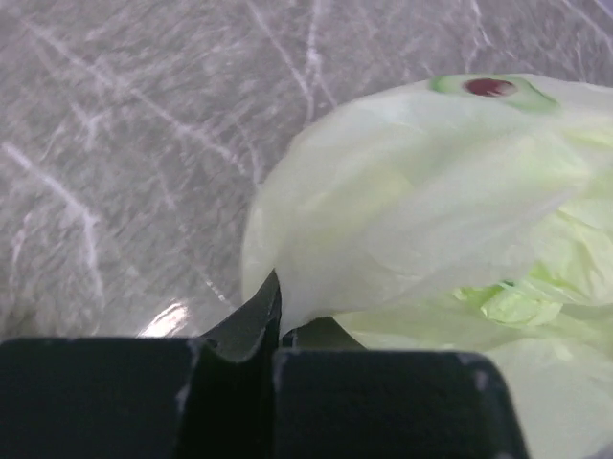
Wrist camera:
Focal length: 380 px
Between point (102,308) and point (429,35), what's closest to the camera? point (102,308)
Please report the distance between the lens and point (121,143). approx. 32.8 cm
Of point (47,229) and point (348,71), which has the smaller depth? point (47,229)
